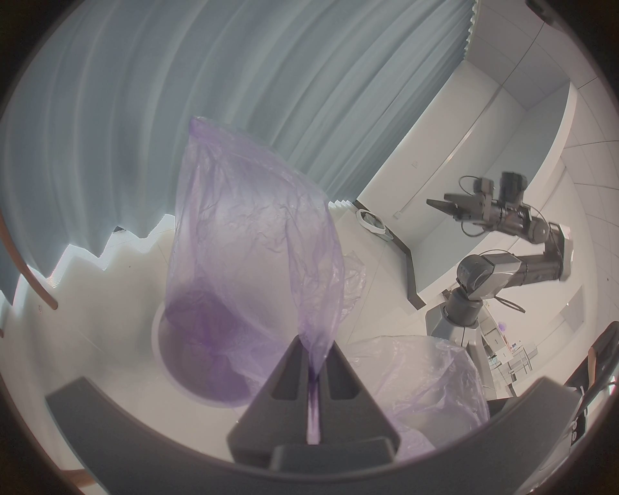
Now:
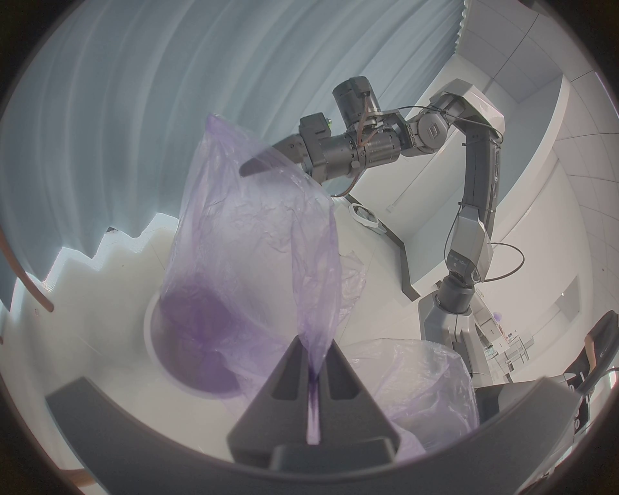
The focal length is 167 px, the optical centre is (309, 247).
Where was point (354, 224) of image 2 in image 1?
[361, 230]
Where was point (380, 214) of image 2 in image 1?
[387, 221]
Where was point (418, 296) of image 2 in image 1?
[423, 304]
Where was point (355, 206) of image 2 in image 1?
[362, 212]
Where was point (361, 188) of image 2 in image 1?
[368, 194]
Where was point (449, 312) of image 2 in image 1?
[457, 325]
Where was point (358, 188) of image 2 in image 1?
[366, 193]
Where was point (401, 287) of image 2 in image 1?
[406, 295]
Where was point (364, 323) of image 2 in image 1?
[369, 331]
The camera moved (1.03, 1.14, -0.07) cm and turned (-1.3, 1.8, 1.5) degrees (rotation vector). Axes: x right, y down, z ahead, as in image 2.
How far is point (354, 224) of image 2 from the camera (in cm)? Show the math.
In image 1: (361, 230)
Lens distortion: small
Corrected for the turn = (361, 230) rotated by (1.3, -1.8, -1.5) degrees = (355, 225)
Parallax in x = 355 - 354 = 1 px, too small to triangulate
Depth by eye ≈ 170.9 cm
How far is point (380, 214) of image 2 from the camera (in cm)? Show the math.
In image 1: (387, 221)
Lens distortion: small
Corrected for the turn = (387, 221) rotated by (1.3, -1.8, -1.5) degrees = (380, 216)
Parallax in y = 216 - 214 = 2 px, too small to triangulate
Depth by eye ≈ 207.3 cm
